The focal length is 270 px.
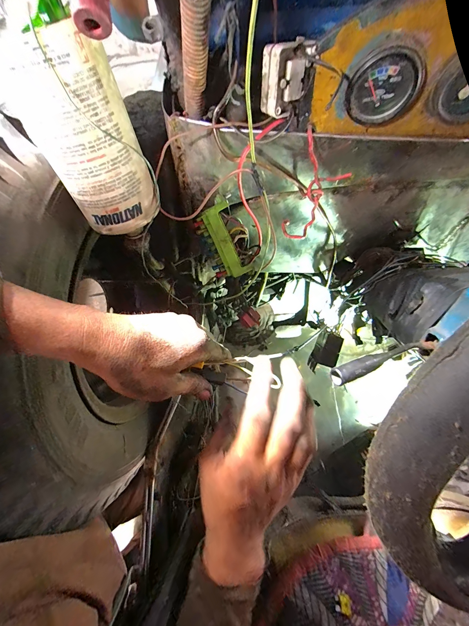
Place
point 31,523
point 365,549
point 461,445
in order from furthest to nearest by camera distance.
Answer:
point 365,549 → point 31,523 → point 461,445

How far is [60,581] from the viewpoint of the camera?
0.307 metres

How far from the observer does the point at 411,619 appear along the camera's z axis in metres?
0.338

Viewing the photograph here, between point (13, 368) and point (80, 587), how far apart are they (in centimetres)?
28.8

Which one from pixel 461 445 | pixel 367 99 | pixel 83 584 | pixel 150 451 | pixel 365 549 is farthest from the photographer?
pixel 150 451

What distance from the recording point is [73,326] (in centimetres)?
19.4

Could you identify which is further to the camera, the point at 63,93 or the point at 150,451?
the point at 150,451

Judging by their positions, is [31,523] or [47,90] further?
[31,523]

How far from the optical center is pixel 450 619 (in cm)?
33.1

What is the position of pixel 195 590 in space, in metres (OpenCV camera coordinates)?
(-0.033, 0.236, 0.231)

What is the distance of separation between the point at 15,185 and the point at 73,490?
0.372 metres

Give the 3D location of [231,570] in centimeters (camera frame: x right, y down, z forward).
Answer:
(-0.2, 21.5, 22.7)

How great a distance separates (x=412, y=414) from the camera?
0.136 meters

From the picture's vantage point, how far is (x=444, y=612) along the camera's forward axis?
336 mm

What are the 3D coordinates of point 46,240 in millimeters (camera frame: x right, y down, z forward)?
(-200, -77, 289)

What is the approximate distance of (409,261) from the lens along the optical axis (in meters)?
0.359

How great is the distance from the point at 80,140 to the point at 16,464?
0.325 metres

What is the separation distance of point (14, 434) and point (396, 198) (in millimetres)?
541

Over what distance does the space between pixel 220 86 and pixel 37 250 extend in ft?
0.795

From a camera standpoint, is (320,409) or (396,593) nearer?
(396,593)

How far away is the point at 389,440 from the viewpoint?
0.486 ft

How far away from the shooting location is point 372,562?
1.227ft

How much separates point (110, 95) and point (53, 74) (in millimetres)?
42
